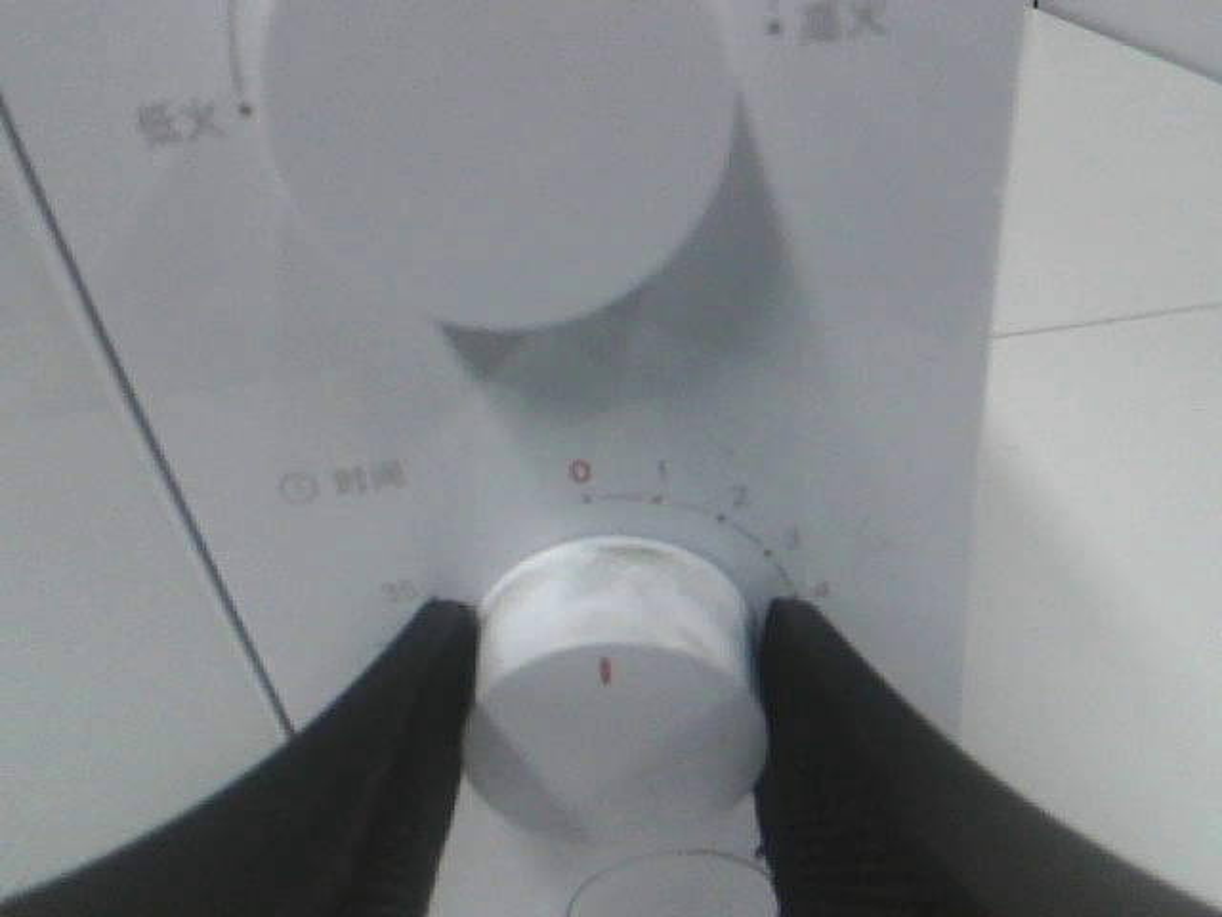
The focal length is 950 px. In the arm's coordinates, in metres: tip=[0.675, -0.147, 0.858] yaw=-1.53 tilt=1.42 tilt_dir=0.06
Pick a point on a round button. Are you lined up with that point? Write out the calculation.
Round button: at (499, 163)
Where the gripper would land if lowered vertically: (613, 673)
Gap right in the picture ≈ -0.001 m
Gap up in the picture ≈ -0.020 m, after correcting for the viewing angle (in raw pixels, the point is above the landing spot)
Picture right, in the arm's axes = (cos(yaw), sin(yaw)) = (cos(-1.53), sin(-1.53)) = (0.041, -0.999)
Picture up, in the arm's axes = (-sin(yaw), cos(yaw)) = (0.999, 0.041)
Move = gap right · picture right + gap up · picture up = -0.001 · (0.041, -0.999) + (-0.020) · (0.999, 0.041) = (-0.020, 0.000) m
New position = tip + move = (0.675, -0.147) + (-0.020, 0.000) = (0.655, -0.147) m
Length of the move = √((-0.020)² + 0.000²) = 0.02000 m
Lined up (within 0.02 m)? 0.02000 ≥ 0.02, so no
